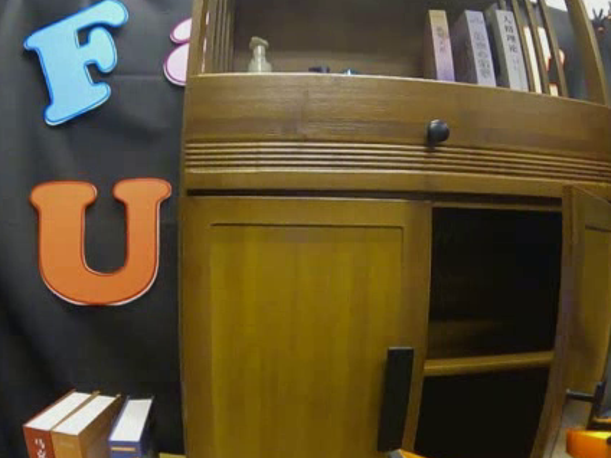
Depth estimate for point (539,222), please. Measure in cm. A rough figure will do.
71 cm from the camera.
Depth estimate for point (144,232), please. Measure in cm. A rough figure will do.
88 cm from the camera.
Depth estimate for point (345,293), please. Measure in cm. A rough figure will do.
47 cm from the camera.
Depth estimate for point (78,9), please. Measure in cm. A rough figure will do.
86 cm from the camera.
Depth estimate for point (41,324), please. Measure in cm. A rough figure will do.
82 cm from the camera.
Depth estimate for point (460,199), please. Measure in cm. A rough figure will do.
48 cm from the camera.
